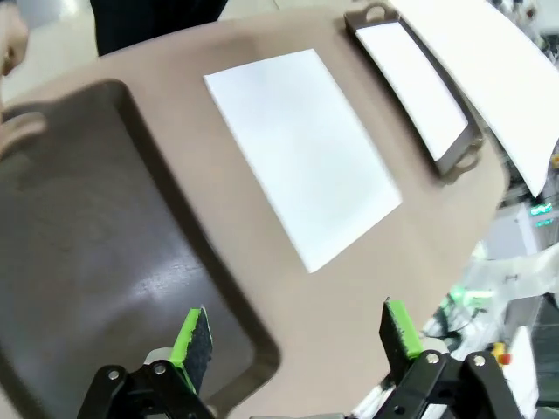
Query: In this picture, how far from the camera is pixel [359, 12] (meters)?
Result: 0.542
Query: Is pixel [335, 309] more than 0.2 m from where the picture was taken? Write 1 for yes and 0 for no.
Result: 1
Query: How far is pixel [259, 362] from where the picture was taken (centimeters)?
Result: 33.6
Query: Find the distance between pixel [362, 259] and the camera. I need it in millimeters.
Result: 441
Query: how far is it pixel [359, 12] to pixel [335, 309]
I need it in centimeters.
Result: 56.3
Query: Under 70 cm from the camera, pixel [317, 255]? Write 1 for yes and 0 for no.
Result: 1
